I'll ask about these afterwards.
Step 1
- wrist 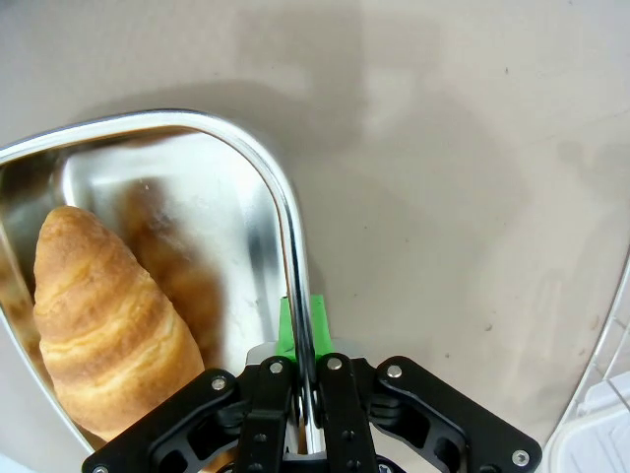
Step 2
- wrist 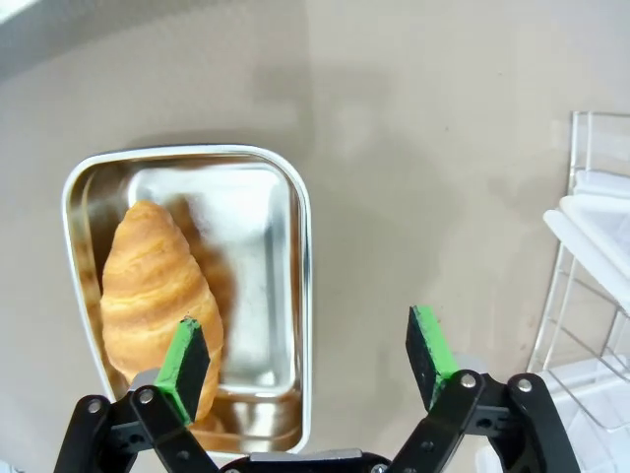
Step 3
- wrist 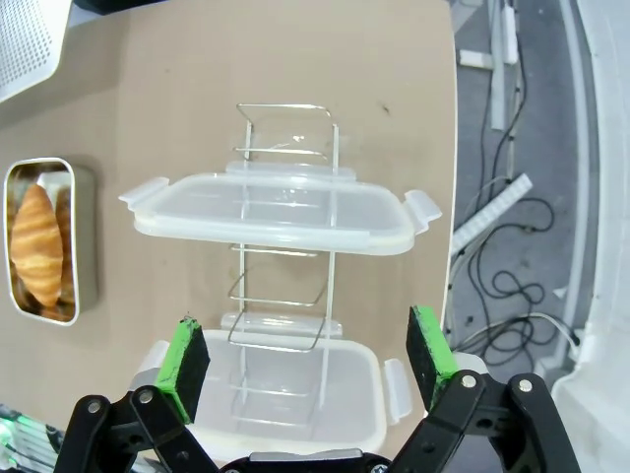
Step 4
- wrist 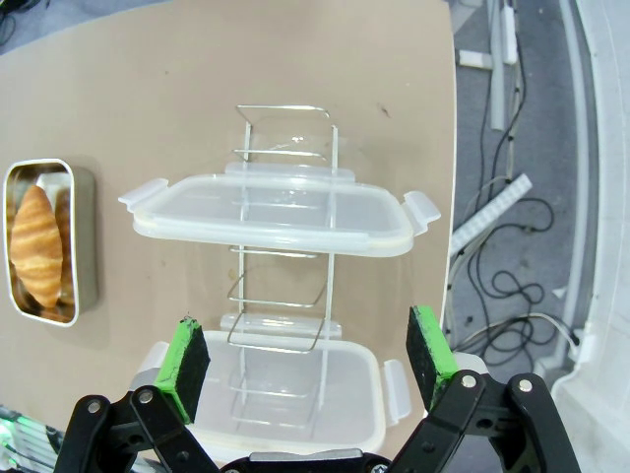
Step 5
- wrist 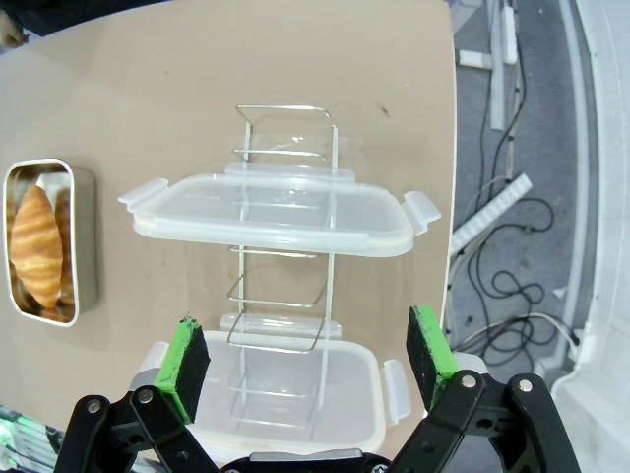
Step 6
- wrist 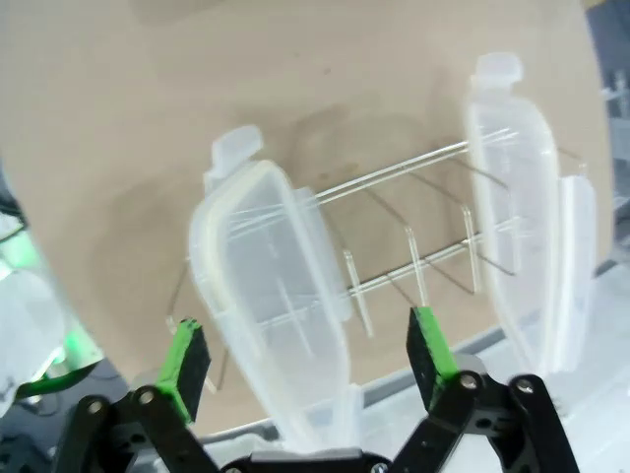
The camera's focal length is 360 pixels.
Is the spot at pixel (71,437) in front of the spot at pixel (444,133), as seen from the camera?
yes

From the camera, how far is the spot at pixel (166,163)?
around 0.270 m

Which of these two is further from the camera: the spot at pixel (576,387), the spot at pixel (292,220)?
the spot at pixel (576,387)

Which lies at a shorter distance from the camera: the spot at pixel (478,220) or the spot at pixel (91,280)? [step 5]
the spot at pixel (91,280)

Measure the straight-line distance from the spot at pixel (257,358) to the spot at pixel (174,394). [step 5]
around 0.294 m

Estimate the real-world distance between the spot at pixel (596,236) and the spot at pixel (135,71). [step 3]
around 1.798 m

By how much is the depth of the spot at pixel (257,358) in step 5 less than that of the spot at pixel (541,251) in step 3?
0.991 m

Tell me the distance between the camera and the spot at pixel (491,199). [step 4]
around 1.351 m

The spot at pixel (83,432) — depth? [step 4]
around 0.068 m

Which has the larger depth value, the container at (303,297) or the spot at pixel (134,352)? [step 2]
the container at (303,297)

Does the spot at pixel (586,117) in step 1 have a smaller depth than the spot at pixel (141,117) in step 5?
yes

